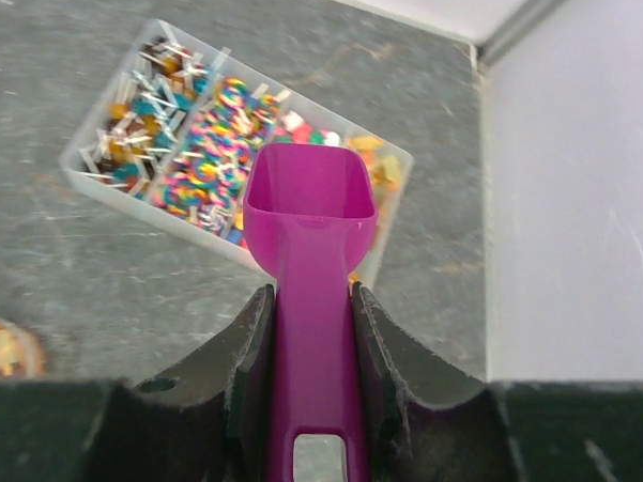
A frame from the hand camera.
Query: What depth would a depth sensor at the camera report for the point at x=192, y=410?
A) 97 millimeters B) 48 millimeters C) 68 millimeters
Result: B) 48 millimeters
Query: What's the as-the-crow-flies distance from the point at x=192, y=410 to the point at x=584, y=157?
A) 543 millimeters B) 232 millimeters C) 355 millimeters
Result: A) 543 millimeters
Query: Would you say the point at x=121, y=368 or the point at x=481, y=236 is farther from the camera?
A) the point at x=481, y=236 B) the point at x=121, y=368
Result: A) the point at x=481, y=236
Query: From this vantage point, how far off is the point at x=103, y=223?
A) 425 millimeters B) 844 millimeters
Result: A) 425 millimeters
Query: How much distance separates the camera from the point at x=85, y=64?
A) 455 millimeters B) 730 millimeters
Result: A) 455 millimeters
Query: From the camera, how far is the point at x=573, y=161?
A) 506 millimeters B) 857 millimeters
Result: A) 506 millimeters
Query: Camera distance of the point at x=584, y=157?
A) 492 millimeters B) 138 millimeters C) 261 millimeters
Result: A) 492 millimeters
